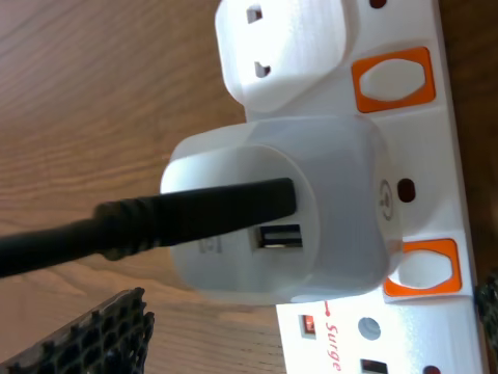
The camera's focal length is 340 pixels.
Query: Please check if the fingers are aligned to the socket at 438,177 within 3 centimeters.
Result: Nope
Query: What horizontal-and-vertical displacement aligns the gripper with the small red indicator at 305,324?
Result: Right by 0.2 centimeters and down by 2.0 centimeters
Query: tcp to the socket at 438,177 along the approach axis, how far
Result: ~1.4 centimeters
Query: remaining gripper advance to the small red indicator at 305,324?
Result: ~1.3 centimeters
